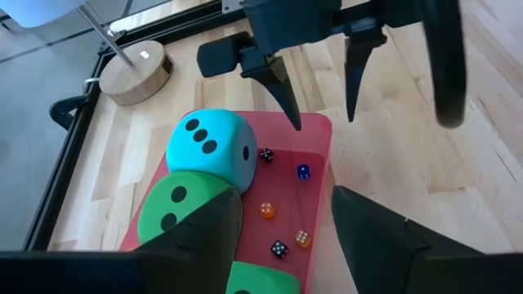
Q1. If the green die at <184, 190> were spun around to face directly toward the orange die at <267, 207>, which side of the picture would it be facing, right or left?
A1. Right

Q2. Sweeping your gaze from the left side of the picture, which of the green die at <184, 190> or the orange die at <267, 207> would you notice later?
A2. The orange die

